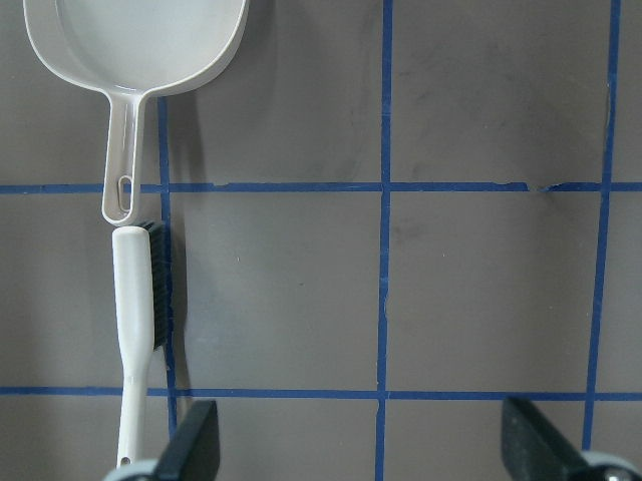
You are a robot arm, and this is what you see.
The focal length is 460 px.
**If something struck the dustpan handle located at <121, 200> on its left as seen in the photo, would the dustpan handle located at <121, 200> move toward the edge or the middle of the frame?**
the middle

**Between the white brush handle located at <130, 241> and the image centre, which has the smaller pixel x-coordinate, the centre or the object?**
the object

